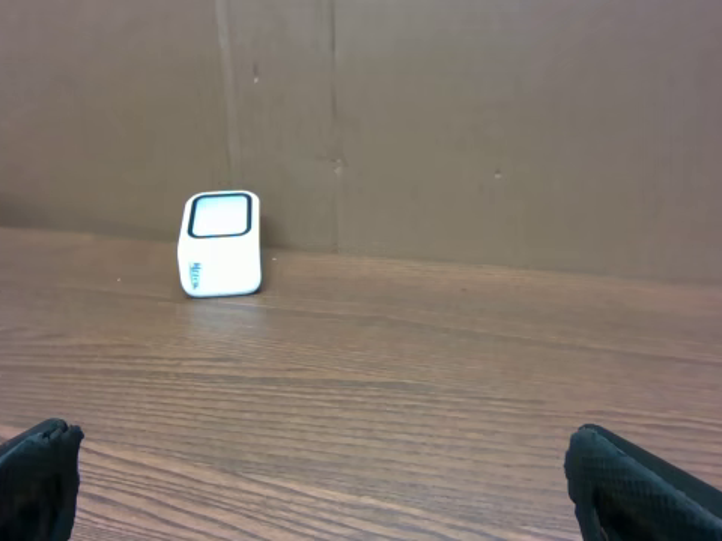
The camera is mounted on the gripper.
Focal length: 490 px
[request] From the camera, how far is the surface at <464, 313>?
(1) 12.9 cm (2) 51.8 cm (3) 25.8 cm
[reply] 2
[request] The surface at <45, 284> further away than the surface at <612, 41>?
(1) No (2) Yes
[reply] 2
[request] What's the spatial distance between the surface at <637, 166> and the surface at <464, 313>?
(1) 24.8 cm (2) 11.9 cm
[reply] 1
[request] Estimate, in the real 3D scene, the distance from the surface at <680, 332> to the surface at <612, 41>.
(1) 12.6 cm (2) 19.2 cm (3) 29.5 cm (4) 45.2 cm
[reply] 3
